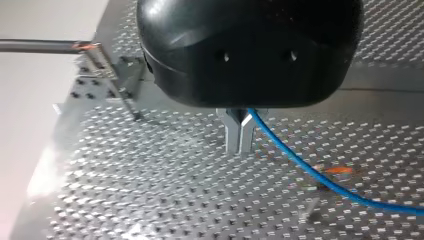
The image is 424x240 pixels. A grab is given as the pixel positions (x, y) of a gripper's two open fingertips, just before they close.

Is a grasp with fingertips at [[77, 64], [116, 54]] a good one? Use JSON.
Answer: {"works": true}

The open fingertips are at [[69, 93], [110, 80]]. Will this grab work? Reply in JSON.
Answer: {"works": false, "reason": "misses"}

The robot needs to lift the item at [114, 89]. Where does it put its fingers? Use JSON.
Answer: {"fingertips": [[71, 60], [125, 59]]}

